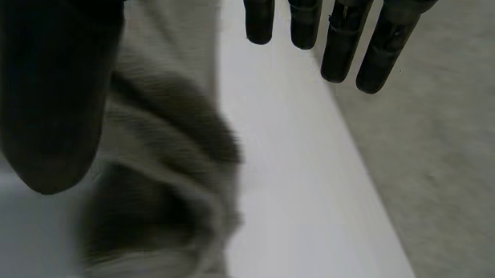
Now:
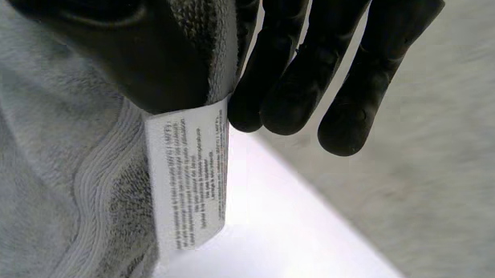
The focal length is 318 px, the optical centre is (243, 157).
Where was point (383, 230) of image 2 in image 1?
[405, 207]
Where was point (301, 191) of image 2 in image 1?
[344, 142]
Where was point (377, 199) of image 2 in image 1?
[414, 177]
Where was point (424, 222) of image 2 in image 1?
[450, 213]
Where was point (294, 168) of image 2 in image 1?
[344, 119]
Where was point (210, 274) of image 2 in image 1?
[266, 178]
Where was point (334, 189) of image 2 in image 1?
[376, 153]
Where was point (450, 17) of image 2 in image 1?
out of view
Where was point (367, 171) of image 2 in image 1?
[418, 147]
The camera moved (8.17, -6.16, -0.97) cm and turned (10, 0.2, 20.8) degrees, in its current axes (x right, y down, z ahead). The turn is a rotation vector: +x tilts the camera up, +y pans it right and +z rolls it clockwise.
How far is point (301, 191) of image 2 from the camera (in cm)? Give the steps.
In image 1: (344, 142)
Lens distortion: small
With the camera's turn undone = (344, 142) rotated by (-10, -0.2, -20.8) degrees = (341, 162)
Disparity in x = 341 - 301 = 40 px
Pixels from centre = 341 - 243 = 98 px
Depth = (focal length × move right - pixels from centre × move ahead) / disparity = (318 × 8.17 - 98 × (-0.97)) / 40 = (2598.06 - (-95.06)) / 40 = 2693.12 / 40 = 67.3 cm
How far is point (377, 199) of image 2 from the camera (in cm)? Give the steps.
In image 1: (414, 177)
Lens distortion: small
With the camera's turn undone = (414, 177) rotated by (-10, -0.2, -20.8) degrees = (420, 169)
Disparity in x = 420 - 377 = 43 px
Pixels from centre = 420 - 243 = 177 px
Depth = (focal length × move right - pixels from centre × move ahead) / disparity = (318 × 8.17 - 177 × (-0.97)) / 43 = (2598.06 - (-171.69)) / 43 = 2769.75 / 43 = 64.4 cm
